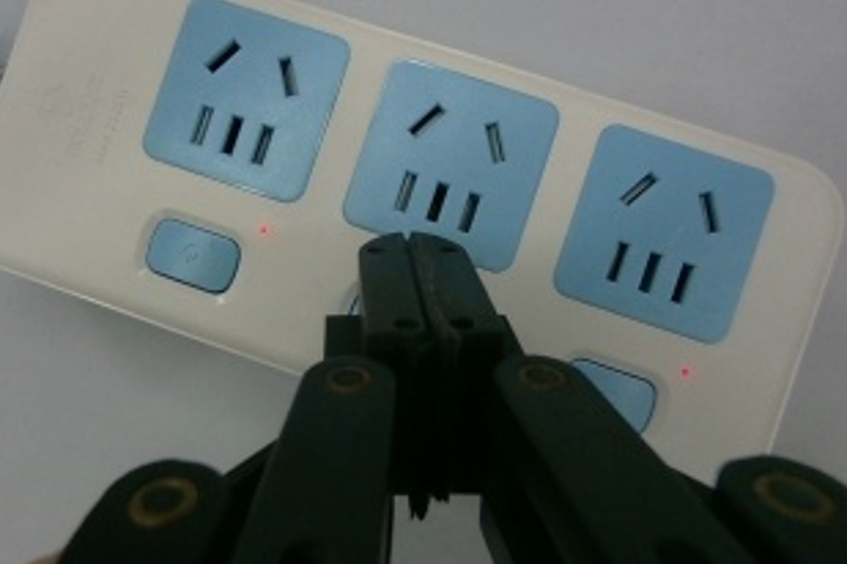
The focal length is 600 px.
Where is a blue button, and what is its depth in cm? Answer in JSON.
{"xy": [190, 253], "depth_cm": 11.7}
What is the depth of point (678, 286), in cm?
11.1
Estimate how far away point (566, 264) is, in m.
0.112
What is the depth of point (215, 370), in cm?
14.6
